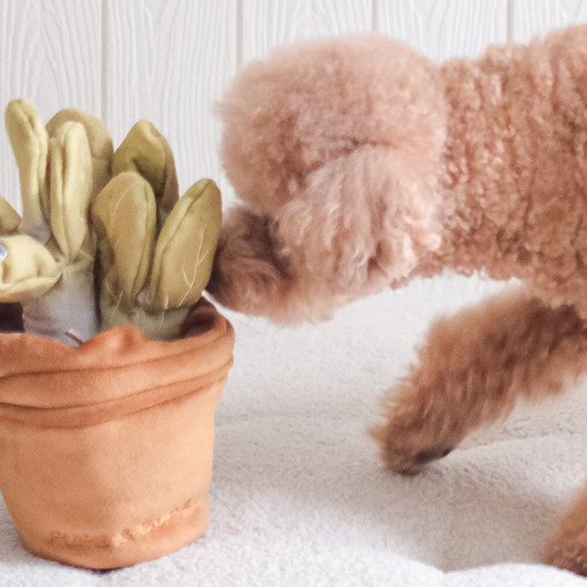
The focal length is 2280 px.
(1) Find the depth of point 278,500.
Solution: Depth: 124.6 centimetres.
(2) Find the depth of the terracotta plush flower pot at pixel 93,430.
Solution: Depth: 113.0 centimetres.
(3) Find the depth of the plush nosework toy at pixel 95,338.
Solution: Depth: 112.8 centimetres.
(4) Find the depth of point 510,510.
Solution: Depth: 126.1 centimetres.
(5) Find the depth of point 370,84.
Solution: Depth: 117.2 centimetres.
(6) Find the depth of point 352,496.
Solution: Depth: 126.2 centimetres.
